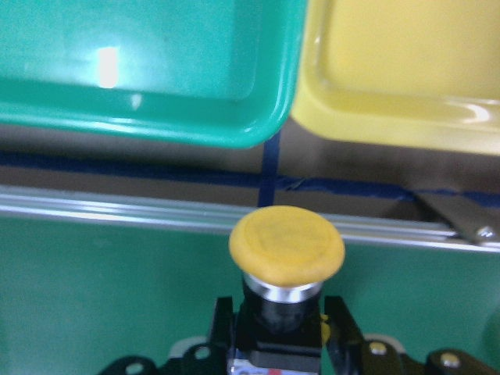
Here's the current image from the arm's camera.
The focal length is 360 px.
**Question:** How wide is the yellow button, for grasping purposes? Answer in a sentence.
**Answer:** My estimate is 41 millimetres.

